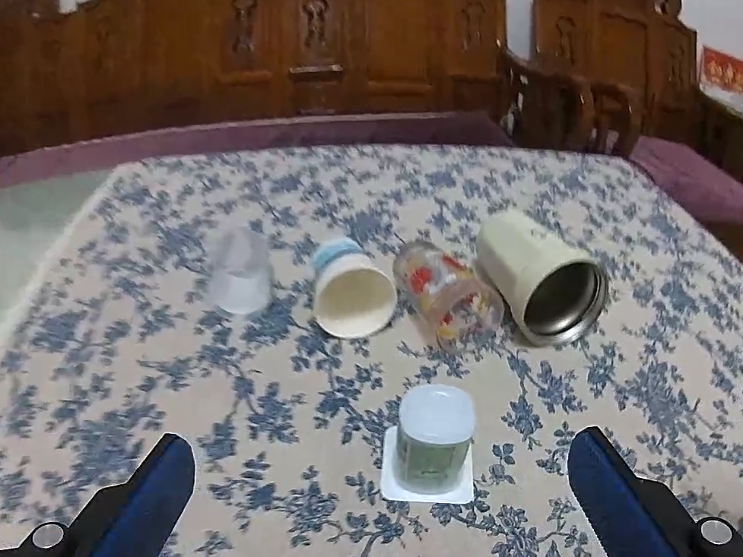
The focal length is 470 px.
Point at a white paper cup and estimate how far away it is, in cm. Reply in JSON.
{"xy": [355, 292], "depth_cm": 39.9}
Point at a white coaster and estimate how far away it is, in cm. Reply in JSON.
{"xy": [465, 492], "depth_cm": 29.5}
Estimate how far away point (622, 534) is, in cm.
8.1
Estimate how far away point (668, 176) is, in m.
1.03
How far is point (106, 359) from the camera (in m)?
0.37
